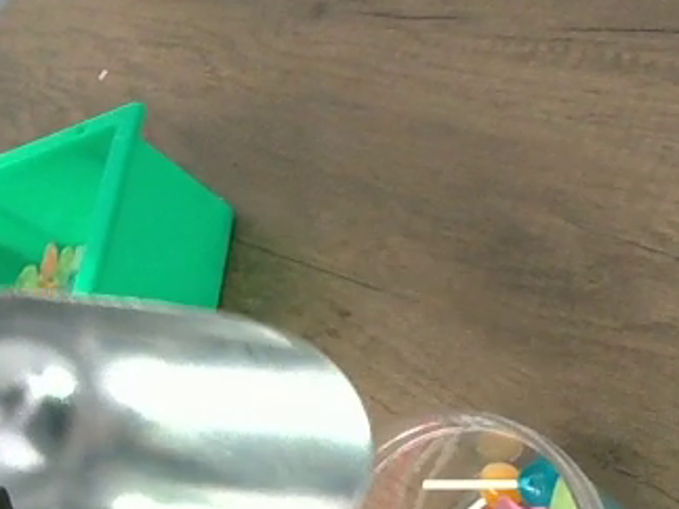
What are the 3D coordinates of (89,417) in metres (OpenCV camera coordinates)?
(-0.057, 0.037, 0.191)

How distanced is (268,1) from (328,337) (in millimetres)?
235

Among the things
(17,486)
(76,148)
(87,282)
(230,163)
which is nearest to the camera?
(17,486)

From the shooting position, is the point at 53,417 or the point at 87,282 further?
the point at 87,282

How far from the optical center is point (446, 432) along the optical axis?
237mm

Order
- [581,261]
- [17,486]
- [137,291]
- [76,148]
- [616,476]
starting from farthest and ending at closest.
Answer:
[76,148] → [137,291] → [581,261] → [616,476] → [17,486]

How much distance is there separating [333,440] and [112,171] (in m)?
0.19

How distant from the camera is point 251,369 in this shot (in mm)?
193

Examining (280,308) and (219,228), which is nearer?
(280,308)

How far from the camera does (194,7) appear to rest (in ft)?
1.73

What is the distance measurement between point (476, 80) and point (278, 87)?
12.2cm

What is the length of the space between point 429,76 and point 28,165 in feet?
0.64

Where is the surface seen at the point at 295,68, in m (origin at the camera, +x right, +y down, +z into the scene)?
(-0.023, -0.099, 0.438)

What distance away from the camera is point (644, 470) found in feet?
0.81

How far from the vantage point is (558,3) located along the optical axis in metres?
0.35

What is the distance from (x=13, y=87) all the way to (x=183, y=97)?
20.5 centimetres

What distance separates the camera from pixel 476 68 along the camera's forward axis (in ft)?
1.19

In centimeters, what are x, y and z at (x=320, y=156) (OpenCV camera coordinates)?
(-0.9, -4.7, 39.5)

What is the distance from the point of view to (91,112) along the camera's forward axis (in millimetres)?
538

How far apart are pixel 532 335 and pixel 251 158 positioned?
19.3 centimetres

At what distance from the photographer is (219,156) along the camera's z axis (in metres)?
0.44

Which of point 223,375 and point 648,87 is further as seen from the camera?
point 648,87

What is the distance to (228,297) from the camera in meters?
0.39
